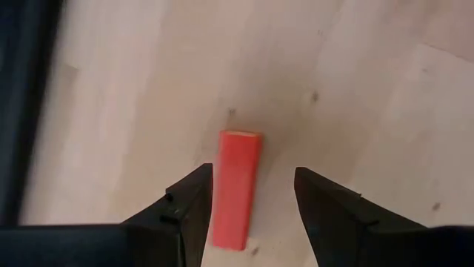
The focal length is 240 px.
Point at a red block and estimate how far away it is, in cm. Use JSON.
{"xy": [239, 143], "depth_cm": 12.9}
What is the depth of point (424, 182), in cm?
14.5
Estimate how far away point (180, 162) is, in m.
0.162
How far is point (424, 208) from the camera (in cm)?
14.7
